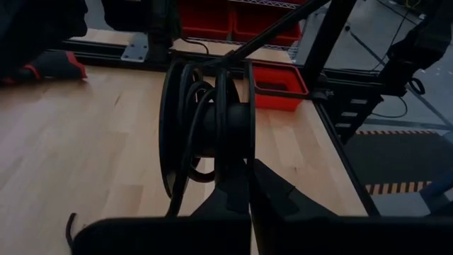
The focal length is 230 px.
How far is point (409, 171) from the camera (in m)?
1.47
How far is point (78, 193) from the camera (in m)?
0.30
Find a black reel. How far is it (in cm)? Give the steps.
Pixel: (207, 120)
Endpoints: (159, 137), (254, 137)
Size in pixels = 254 - 159 = 95 px
Actual size ≈ 4.5 cm
Distance = focal length * actual size / size in pixels = 230 * 4.5 / 95 = 10.9 cm
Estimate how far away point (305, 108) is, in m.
0.52
